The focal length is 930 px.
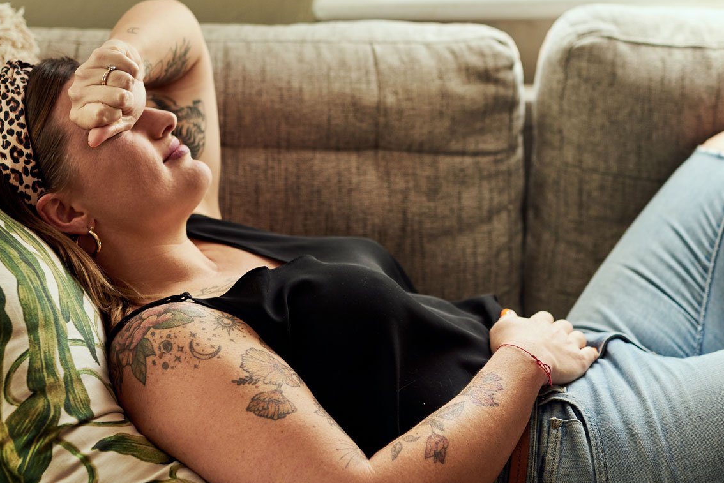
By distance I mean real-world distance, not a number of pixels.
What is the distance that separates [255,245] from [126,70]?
31 cm

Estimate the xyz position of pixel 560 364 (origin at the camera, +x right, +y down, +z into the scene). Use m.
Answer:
(0.26, 0.16, 1.21)

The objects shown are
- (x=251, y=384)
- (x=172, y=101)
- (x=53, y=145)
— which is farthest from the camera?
(x=172, y=101)

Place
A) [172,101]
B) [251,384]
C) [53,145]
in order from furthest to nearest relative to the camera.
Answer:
[172,101]
[53,145]
[251,384]

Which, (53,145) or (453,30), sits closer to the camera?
(53,145)

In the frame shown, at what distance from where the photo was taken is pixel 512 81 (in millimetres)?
1609

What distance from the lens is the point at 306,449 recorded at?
0.99 meters

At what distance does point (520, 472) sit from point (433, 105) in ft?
2.26

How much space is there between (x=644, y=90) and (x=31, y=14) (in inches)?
45.7

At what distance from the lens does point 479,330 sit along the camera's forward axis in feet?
4.30

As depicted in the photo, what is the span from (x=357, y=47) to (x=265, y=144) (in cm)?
23

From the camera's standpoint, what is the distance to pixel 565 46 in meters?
1.59

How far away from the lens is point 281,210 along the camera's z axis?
1599mm

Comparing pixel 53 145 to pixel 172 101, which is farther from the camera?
pixel 172 101

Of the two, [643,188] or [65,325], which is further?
[643,188]

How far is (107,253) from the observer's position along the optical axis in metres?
1.30

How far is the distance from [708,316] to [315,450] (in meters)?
0.71

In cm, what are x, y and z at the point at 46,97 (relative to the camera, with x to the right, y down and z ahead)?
(-41, -19, 126)

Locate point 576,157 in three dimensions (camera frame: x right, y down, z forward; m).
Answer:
(0.38, -0.15, 1.61)

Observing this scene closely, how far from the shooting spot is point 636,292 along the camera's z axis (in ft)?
4.61

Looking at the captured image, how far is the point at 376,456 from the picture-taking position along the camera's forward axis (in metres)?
1.02

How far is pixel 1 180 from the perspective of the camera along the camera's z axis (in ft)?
4.04

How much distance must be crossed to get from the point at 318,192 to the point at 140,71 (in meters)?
0.40
